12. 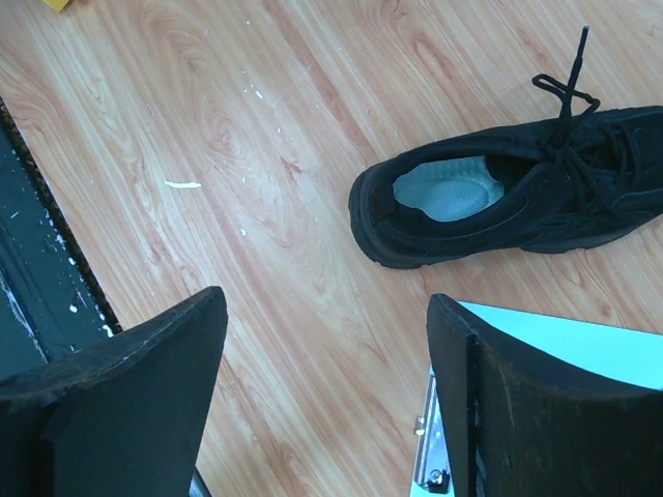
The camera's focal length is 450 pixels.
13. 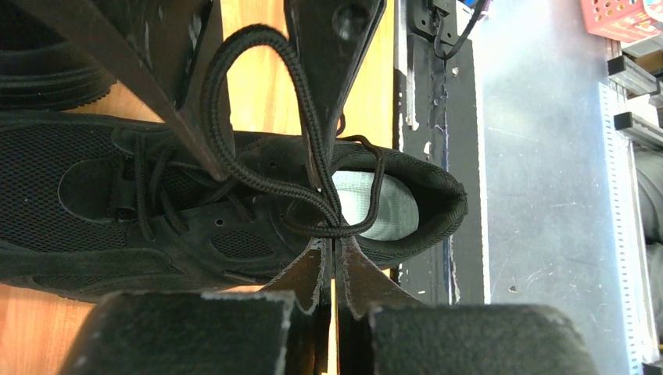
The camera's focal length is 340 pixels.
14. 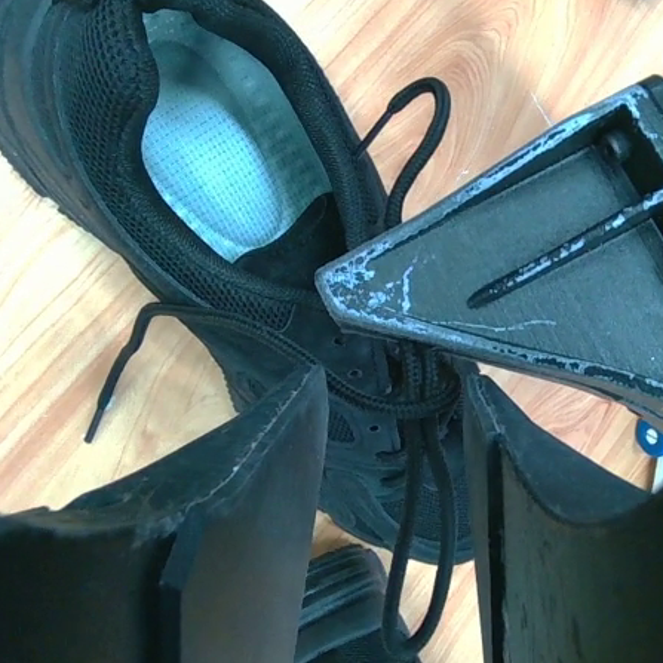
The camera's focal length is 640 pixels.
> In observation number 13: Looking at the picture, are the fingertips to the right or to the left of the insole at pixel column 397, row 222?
left
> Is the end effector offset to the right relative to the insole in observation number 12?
no
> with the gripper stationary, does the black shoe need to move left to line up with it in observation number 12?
yes
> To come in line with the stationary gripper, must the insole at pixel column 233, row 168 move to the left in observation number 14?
no
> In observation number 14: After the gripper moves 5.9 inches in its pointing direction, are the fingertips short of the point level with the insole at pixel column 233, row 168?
no
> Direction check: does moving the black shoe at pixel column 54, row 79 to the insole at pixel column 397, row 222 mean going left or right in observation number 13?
right
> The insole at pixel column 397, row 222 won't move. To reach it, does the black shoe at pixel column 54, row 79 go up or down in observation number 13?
down
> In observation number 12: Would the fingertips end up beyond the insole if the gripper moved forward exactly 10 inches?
yes
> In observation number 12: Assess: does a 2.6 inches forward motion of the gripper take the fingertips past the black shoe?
no
